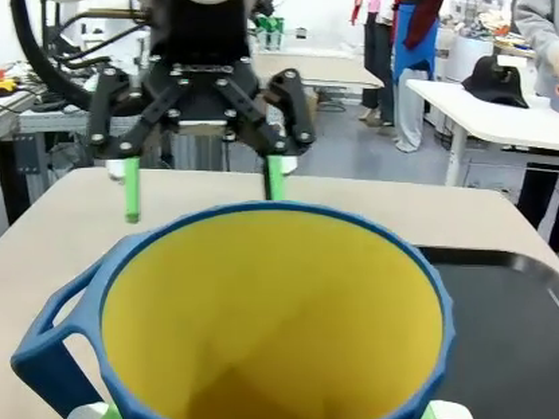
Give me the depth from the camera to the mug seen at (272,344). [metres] 0.141
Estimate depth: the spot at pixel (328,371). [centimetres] 13.9
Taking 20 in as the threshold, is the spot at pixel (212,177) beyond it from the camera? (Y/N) Y
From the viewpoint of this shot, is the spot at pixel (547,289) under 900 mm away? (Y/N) Y
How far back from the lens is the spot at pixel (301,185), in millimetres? 604
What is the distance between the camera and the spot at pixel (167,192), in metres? 0.570
